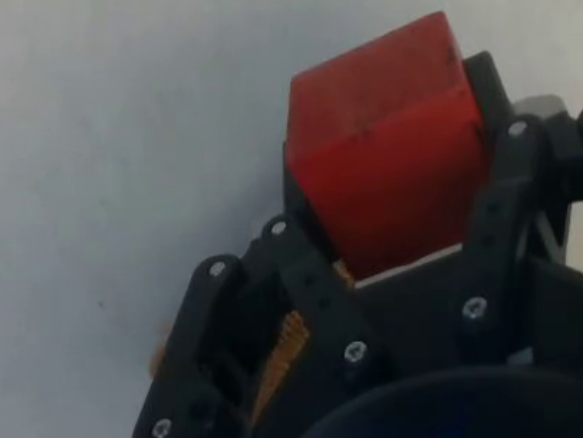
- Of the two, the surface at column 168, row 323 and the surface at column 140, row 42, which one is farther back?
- The surface at column 168, row 323.
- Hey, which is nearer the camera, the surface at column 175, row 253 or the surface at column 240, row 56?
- The surface at column 240, row 56.
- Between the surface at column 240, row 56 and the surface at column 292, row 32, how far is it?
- About 26 millimetres.
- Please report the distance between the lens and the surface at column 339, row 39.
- About 387 millimetres.
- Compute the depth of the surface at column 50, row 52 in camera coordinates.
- About 391 millimetres.
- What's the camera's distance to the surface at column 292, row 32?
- About 385 millimetres.
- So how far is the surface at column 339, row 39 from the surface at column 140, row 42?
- About 88 millimetres.
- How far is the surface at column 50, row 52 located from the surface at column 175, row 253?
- About 122 millimetres.
